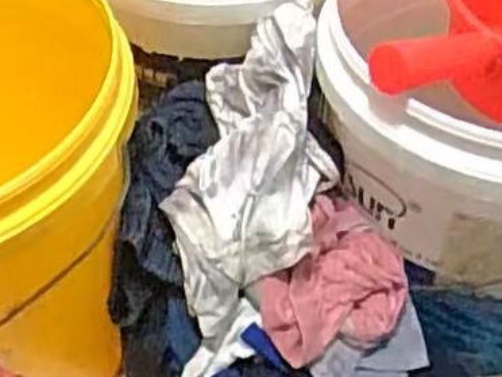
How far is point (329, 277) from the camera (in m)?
0.64
